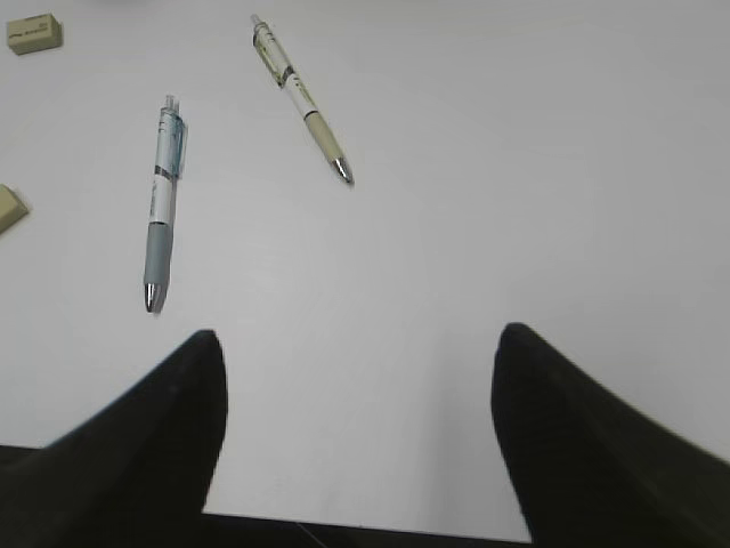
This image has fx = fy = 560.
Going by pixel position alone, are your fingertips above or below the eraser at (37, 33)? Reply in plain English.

In the image, the fingertips are below the eraser at (37, 33).

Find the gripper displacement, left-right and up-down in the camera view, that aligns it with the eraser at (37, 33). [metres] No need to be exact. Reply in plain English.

0.22 m to the left and 0.05 m up.

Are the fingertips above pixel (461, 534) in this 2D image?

Yes.

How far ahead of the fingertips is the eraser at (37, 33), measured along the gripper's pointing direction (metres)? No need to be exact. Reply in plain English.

I'd say 0.32 m.

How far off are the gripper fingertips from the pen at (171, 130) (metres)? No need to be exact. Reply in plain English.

Something like 0.29 m.

